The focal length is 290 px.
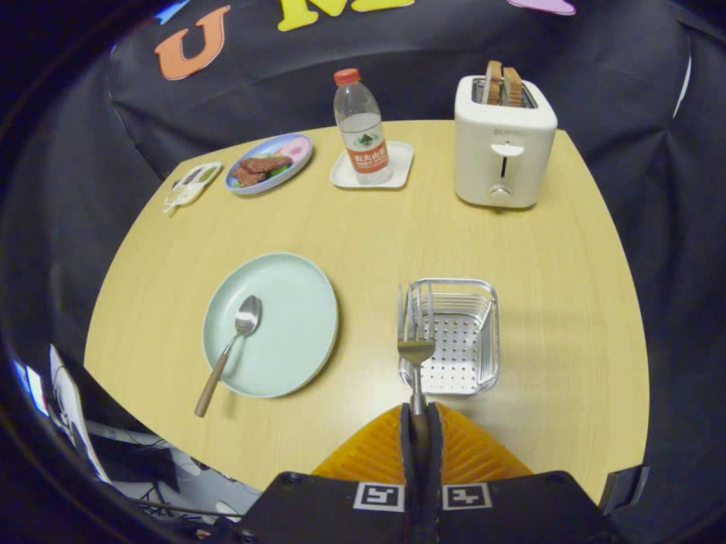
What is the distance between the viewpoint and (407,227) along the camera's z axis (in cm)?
38.9

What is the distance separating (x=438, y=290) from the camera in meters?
0.32

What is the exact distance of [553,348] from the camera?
24.1 cm

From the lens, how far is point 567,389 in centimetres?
21.0

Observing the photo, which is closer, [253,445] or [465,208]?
[253,445]

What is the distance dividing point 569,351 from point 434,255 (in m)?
0.21

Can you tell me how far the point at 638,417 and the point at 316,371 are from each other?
0.36m

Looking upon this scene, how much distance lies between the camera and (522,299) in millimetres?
285

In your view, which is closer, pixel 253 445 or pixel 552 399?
pixel 552 399

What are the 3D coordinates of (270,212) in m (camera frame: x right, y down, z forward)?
(-0.167, -0.119, 0.484)

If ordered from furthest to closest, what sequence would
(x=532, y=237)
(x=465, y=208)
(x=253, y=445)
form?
1. (x=465, y=208)
2. (x=532, y=237)
3. (x=253, y=445)

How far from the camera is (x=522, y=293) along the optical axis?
0.29 meters

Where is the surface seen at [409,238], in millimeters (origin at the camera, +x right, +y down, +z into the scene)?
(61, -51, 377)

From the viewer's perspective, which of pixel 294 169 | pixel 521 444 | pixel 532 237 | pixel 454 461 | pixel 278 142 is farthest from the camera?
pixel 278 142

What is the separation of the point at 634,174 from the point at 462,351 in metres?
0.83

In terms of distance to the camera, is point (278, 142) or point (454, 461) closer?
point (454, 461)

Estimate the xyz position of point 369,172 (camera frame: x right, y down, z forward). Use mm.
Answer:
(4, -177, 424)

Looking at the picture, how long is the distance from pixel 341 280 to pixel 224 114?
0.78m

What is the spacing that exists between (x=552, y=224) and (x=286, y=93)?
0.74 m

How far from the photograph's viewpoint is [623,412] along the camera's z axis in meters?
0.17

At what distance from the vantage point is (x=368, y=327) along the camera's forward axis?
31.7 centimetres

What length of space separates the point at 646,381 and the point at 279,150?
2.598ft

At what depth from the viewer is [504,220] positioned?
35.7 centimetres
